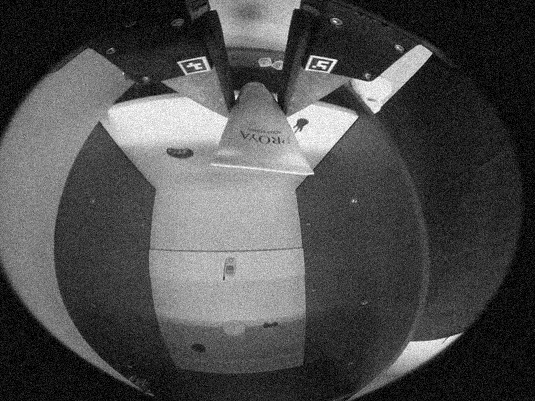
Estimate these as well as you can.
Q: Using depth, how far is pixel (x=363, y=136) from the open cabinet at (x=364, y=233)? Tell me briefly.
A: Around 14.2 cm, point to point.
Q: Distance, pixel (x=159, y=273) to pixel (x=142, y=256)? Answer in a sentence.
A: I get 6.4 cm.
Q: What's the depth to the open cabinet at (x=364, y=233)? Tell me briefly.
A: Roughly 20.8 cm.
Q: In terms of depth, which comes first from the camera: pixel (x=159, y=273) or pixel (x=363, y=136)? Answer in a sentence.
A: The nearer one is pixel (x=363, y=136).
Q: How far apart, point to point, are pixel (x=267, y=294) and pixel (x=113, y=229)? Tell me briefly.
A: Straight line: 33.3 cm.
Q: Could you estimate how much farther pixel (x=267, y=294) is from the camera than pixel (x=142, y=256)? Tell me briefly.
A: About 6.6 cm further away.
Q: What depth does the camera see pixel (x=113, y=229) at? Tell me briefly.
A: Roughly 19.3 cm from the viewpoint.
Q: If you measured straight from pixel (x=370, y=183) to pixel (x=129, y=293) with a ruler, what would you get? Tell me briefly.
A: Roughly 40.9 cm in a straight line.
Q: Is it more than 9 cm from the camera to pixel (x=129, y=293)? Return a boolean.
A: true
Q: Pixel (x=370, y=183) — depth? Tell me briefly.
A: Approximately 19.8 cm.
